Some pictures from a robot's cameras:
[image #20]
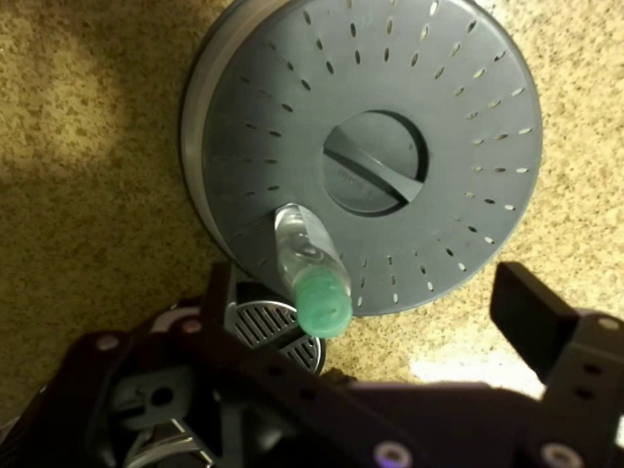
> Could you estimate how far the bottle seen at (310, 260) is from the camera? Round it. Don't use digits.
twenty-two centimetres
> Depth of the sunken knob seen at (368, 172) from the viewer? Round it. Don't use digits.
twenty-nine centimetres
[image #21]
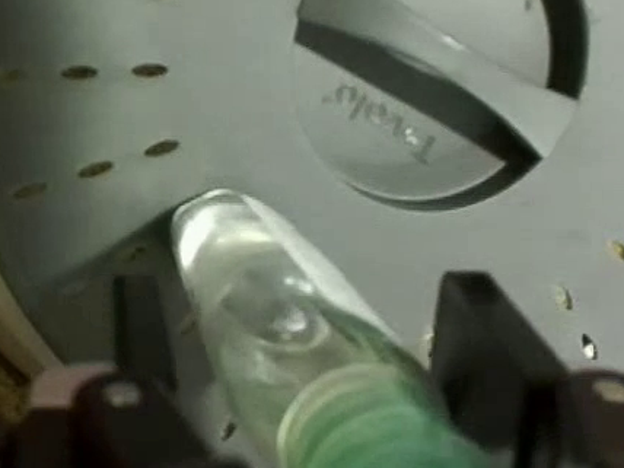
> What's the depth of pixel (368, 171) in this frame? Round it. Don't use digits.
twenty-four centimetres
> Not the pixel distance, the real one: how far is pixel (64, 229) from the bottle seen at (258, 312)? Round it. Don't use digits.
six centimetres
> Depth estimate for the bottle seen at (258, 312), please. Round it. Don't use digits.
eighteen centimetres
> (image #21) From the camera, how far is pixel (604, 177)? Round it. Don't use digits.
twenty-six centimetres
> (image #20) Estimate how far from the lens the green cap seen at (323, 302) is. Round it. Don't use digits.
nineteen centimetres
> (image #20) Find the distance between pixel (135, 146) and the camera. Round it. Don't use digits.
thirty-five centimetres
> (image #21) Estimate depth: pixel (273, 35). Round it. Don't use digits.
twenty-three centimetres
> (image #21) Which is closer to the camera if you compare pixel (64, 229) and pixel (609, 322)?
pixel (64, 229)
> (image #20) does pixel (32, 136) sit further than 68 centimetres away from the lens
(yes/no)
no
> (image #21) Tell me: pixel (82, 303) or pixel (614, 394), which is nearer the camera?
pixel (614, 394)
